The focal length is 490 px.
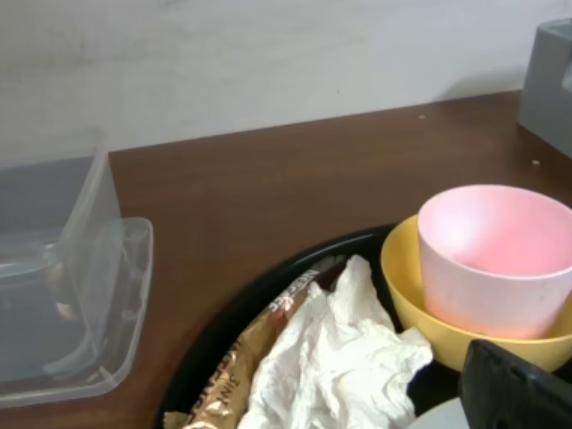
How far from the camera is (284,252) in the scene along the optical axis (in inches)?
15.92

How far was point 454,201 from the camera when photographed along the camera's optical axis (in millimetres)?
284

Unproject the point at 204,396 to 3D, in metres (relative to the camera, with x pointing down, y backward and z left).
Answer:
(0.093, -0.249, 0.042)

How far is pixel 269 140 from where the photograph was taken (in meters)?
0.590

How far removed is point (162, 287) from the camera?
1.239 feet

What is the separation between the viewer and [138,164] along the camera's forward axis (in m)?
0.570

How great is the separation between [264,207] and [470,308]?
243mm

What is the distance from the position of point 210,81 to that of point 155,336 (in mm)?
350

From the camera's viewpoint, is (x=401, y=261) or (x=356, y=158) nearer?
(x=401, y=261)

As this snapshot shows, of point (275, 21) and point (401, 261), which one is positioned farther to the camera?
point (275, 21)

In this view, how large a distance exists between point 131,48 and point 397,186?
33.7cm

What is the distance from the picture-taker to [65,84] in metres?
0.555

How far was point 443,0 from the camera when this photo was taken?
572 mm

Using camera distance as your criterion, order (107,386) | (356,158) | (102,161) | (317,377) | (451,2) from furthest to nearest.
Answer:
(451,2) > (356,158) > (102,161) > (107,386) > (317,377)

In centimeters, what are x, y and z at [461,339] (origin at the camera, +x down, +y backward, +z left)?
(6.4, -26.5, -8.9)

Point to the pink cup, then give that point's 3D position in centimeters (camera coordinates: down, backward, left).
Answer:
[505,257], at (2.3, -28.2, -11.9)

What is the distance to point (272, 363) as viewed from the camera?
0.257 meters

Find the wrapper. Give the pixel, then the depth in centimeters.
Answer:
(240, 374), 25.9 centimeters

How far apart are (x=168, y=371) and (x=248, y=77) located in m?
0.387

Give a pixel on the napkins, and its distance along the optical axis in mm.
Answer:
(332, 368), 244 mm
